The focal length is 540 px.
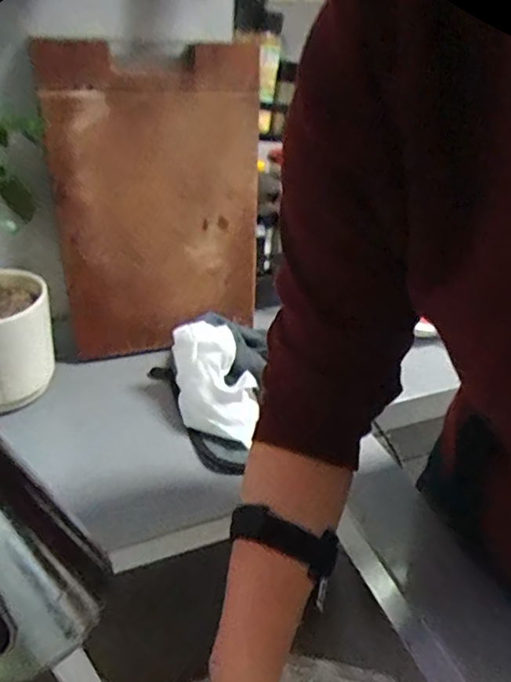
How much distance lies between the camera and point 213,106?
23.98 inches

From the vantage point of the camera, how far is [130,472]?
21.26 inches

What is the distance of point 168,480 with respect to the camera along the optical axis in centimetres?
52.8

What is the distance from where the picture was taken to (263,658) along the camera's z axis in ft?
1.129

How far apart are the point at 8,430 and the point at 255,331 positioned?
331 mm

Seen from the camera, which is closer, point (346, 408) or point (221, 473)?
point (346, 408)

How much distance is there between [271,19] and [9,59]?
0.296 m

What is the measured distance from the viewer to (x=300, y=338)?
1.208ft

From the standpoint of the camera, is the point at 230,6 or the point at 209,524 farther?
the point at 230,6

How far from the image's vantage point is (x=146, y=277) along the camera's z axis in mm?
667

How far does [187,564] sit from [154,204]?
394 mm

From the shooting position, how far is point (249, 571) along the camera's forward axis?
1.182 ft

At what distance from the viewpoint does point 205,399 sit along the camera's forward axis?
55.6 cm

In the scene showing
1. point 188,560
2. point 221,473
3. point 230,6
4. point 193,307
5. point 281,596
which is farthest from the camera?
point 193,307

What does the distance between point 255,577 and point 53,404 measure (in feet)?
1.163

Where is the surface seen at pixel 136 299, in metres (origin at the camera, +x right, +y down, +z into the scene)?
(-0.148, -0.051, 0.670)

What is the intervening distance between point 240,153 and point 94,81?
17.5cm

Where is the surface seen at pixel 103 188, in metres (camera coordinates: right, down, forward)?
(-0.170, -0.170, 0.600)

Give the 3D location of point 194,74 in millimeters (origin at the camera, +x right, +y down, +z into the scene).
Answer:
(-67, -294, 591)

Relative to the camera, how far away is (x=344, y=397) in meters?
0.383

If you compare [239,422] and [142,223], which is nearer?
[239,422]

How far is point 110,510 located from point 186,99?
44.3 centimetres

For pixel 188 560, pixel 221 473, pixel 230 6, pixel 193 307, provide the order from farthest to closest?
pixel 193 307 → pixel 230 6 → pixel 221 473 → pixel 188 560
